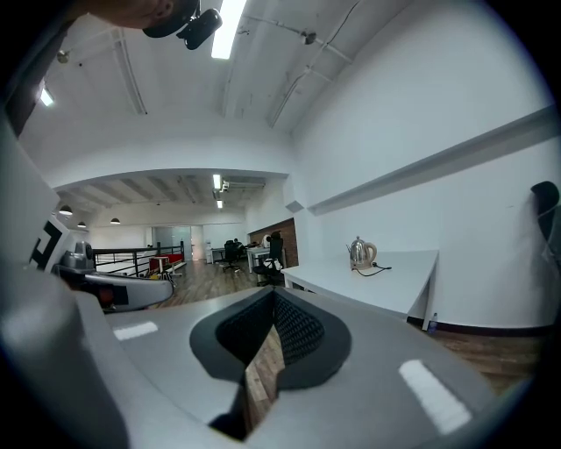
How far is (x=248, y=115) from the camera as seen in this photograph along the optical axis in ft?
6.640

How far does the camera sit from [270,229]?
4088mm

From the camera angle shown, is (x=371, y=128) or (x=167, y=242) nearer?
(x=371, y=128)

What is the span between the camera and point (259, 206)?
4.619 metres

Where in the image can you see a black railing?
[131,256]

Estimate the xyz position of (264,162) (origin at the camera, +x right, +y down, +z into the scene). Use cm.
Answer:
(-23.6, -99.2, 208.4)

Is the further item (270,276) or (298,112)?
(270,276)

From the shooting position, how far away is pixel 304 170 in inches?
83.04

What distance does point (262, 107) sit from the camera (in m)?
1.899

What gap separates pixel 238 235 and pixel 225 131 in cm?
491.2

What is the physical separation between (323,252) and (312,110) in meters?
2.318

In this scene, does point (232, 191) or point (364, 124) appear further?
point (232, 191)

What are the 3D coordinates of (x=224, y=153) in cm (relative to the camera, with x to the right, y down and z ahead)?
(-83.0, -105.7, 183.1)

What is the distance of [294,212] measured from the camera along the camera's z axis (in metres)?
2.434

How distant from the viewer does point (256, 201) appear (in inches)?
195.27

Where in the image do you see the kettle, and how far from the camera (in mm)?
[360, 253], 863 mm

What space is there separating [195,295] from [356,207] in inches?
126.30

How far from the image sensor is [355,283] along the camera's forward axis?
61.2cm

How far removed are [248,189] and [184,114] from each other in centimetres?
340.0
